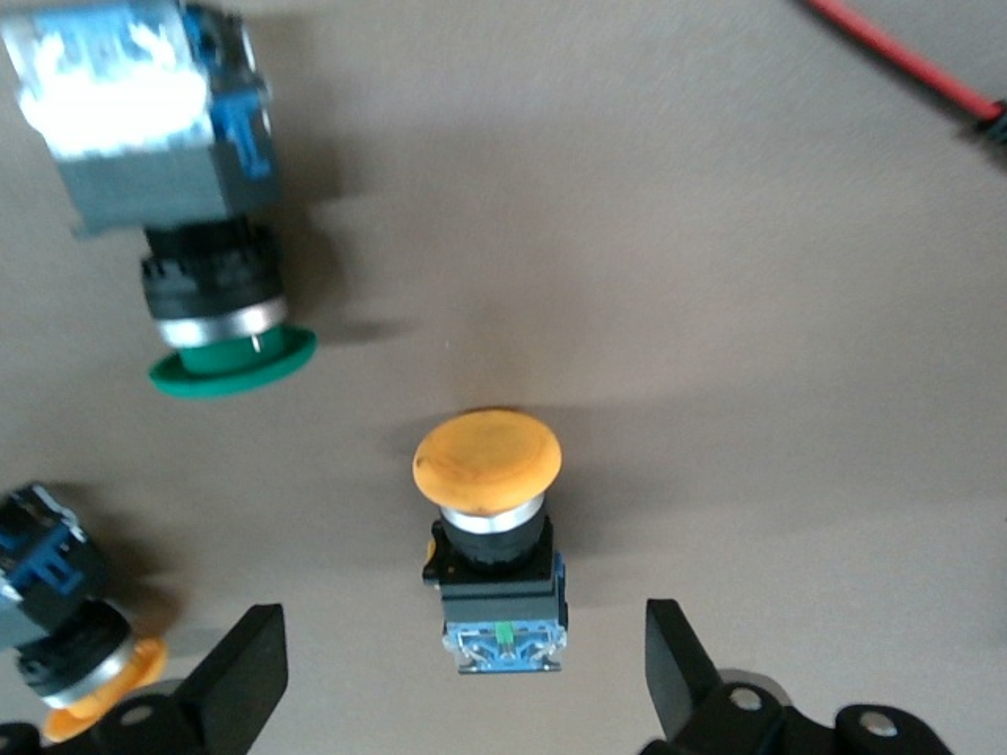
Prompt: To start with the leftmost of the two items in the image, which should the arm pick up, the green cap located at (236, 365) or the yellow-capped button located at (483, 463)?
Response: the green cap

Prompt: If the green cap located at (236, 365) were shoved sideways into the yellow-capped button located at (483, 463), which side of the green cap located at (236, 365) would take the hit, right or left, as the camera sees it?
Response: right

